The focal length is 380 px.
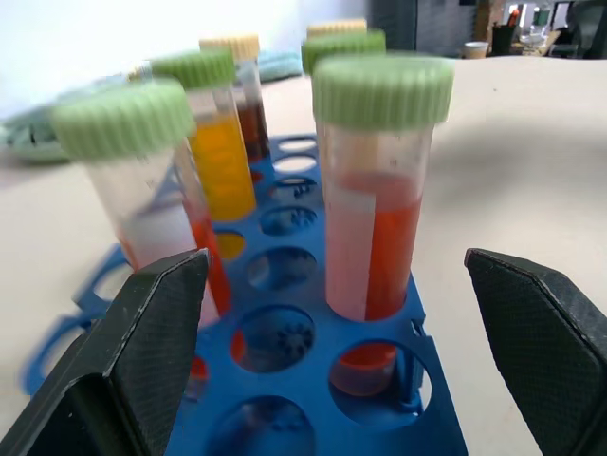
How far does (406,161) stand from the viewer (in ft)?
0.308

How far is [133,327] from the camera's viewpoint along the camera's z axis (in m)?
0.063

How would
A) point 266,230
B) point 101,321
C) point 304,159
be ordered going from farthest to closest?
point 304,159 → point 266,230 → point 101,321

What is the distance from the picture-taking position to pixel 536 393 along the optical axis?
7.2cm

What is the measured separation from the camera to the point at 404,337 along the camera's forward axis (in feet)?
0.359

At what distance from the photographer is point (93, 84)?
60.4 centimetres

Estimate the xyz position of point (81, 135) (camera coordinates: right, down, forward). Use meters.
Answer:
(-0.053, -0.023, 0.089)

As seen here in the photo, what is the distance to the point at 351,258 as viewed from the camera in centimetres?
10.9

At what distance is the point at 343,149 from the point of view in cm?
9.5

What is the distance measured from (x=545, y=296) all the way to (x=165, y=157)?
9.5 cm

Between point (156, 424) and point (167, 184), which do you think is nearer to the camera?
point (156, 424)

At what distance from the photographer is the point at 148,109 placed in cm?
9.3

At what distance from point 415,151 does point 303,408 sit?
70 mm

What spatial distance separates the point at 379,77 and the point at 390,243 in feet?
0.146

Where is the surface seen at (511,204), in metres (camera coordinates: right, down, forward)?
(0.138, -0.017, 0.246)

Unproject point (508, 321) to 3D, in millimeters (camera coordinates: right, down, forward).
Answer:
(45, 20, 81)

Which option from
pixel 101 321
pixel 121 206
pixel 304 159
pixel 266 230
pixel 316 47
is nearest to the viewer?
pixel 101 321

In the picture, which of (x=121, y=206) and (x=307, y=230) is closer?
(x=121, y=206)

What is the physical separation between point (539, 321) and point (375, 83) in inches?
2.33

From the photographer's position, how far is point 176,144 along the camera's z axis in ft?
0.341

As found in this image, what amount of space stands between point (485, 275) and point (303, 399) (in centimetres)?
5.5

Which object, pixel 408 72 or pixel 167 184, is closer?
pixel 408 72

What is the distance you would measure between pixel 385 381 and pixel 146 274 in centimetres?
9.3
